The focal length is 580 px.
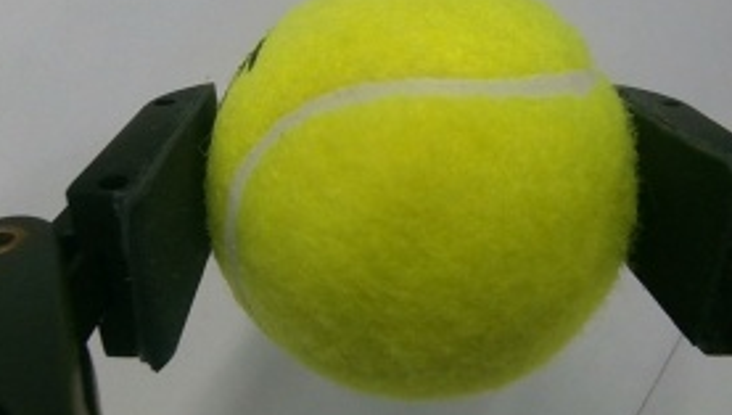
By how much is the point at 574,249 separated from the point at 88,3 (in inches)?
7.22

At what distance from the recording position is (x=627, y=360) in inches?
6.97

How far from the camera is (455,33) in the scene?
70 mm

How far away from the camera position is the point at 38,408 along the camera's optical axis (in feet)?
0.167

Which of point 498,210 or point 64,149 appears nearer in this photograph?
point 498,210

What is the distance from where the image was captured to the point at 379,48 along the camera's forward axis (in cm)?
7.0

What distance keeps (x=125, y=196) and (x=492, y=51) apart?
1.94 inches

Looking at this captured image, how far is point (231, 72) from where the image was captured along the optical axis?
188mm

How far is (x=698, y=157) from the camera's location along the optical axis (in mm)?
81

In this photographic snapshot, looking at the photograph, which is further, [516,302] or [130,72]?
[130,72]

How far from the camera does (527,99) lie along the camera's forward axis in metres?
0.068

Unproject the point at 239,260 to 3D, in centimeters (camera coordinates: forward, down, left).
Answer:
(7.9, 0.7, 1.7)

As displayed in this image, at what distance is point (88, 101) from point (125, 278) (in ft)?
0.420

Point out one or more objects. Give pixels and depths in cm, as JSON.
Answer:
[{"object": "yellow tennis ball", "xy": [421, 181], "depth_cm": 6.6}]

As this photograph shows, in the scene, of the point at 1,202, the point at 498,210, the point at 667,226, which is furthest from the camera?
the point at 1,202

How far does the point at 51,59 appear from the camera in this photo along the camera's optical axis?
184mm

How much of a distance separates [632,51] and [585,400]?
0.121 m

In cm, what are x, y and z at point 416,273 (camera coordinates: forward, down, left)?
(6.8, 0.8, -0.6)
